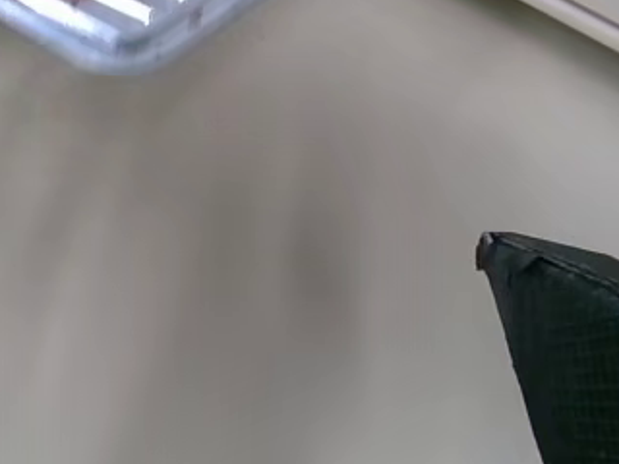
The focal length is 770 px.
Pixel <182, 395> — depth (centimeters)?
23 cm
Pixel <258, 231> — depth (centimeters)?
27 cm
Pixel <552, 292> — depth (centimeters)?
9 cm
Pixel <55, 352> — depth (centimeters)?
23 cm
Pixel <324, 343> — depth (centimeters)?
24 cm
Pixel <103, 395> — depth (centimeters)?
23 cm
